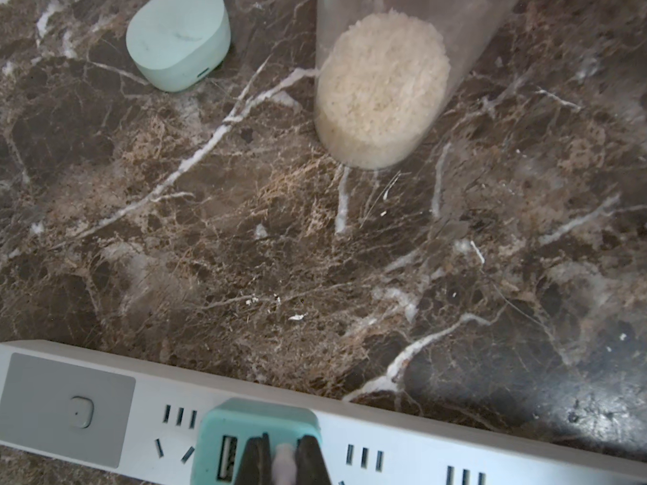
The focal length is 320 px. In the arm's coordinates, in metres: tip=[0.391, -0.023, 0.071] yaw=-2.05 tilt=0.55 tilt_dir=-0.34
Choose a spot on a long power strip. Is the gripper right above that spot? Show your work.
Long power strip: pixel (412, 446)
Going straight down, the gripper lands at: (280, 452)
Gap right in the picture ≈ 0.053 m
Gap up in the picture ≈ -0.018 m
Picture right, in the arm's axes = (cos(yaw), sin(yaw)) = (cos(-2.05), sin(-2.05)) = (-0.461, -0.887)
Picture up, in the arm's axes = (-sin(yaw), cos(yaw)) = (0.887, -0.461)
Move = gap right × picture right + gap up × picture up = 0.053 × (-0.461, -0.887) + (-0.018) × (0.887, -0.461) = (-0.040, -0.039) m
New position = tip + move = (0.391, -0.023) + (-0.040, -0.039) = (0.351, -0.062) m
Distance to move = √((-0.040)² + (-0.039)²) = 0.056 m
Lined up (within 0.02 m)? 0.056 ≥ 0.02, so no
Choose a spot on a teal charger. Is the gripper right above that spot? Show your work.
Teal charger: pixel (256, 418)
Going straight down, the gripper lands at: (280, 452)
Gap right in the picture ≈ -0.009 m
Gap up in the picture ≈ 0.004 m
Picture right, in the arm's axes = (cos(yaw), sin(yaw)) = (cos(-2.05), sin(-2.05)) = (-0.461, -0.887)
Picture up, in the arm's axes = (-sin(yaw), cos(yaw)) = (0.887, -0.461)
Move = gap right × picture right + gap up × picture up = -0.009 × (-0.461, -0.887) + 0.004 × (0.887, -0.461) = (0.008, 0.006) m
New position = tip + move = (0.391, -0.023) + (0.008, 0.006) = (0.399, -0.017) m
Distance to move = √(0.008² + 0.006²) = 0.010 m
Lined up (within 0.02 m)? 0.010 < 0.02, so yes
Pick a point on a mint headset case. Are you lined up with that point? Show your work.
Mint headset case: pixel (177, 37)
Going straight down, the gripper lands at: (280, 452)
Gap right in the picture ≈ -0.061 m
Gap up in the picture ≈ 0.174 m
Picture right, in the arm's axes = (cos(yaw), sin(yaw)) = (cos(-2.05), sin(-2.05)) = (-0.461, -0.887)
Picture up, in the arm's axes = (-sin(yaw), cos(yaw)) = (0.887, -0.461)
Move = gap right × picture right + gap up × picture up = -0.061 × (-0.461, -0.887) + 0.174 × (0.887, -0.461) = (0.182, -0.026) m
New position = tip + move = (0.391, -0.023) + (0.182, -0.026) = (0.573, -0.049) m
Distance to move = √(0.182² + (-0.026)²) = 0.184 m
Lined up (within 0.02 m)? 0.184 ≥ 0.02, so no
